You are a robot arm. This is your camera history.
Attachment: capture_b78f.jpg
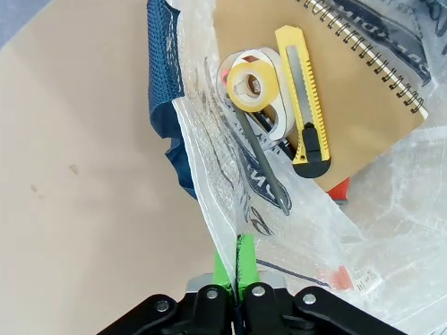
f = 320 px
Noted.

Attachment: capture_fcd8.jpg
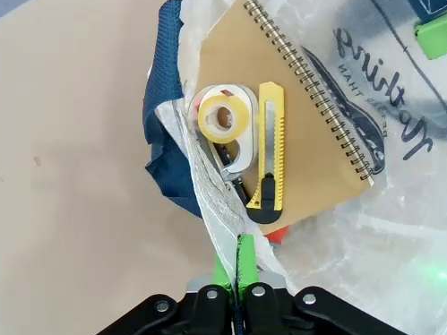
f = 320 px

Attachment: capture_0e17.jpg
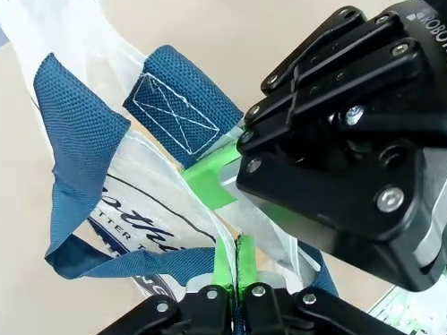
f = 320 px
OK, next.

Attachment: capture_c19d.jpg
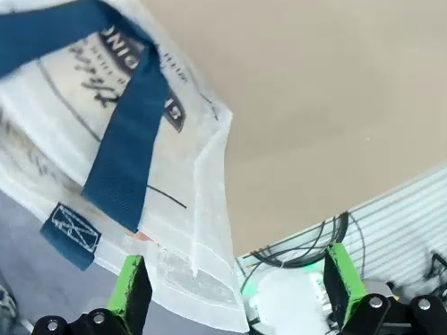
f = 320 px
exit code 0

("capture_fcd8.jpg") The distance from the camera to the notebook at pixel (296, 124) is 276 millimeters.
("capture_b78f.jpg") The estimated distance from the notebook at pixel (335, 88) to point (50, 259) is 360 millimeters.
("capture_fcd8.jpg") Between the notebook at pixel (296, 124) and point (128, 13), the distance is 243 millimeters.
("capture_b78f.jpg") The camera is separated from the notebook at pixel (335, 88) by 252 millimeters.
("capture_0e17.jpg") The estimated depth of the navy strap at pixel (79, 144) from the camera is 110 millimeters.
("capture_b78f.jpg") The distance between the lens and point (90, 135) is 343 millimeters.
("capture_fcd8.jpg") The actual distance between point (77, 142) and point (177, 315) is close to 295 millimeters.
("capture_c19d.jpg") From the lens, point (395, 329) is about 84 millimeters away.
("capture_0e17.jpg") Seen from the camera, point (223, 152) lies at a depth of 115 millimeters.
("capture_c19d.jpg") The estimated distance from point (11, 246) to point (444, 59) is 1994 millimeters.
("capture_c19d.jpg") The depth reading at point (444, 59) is 440 millimeters.
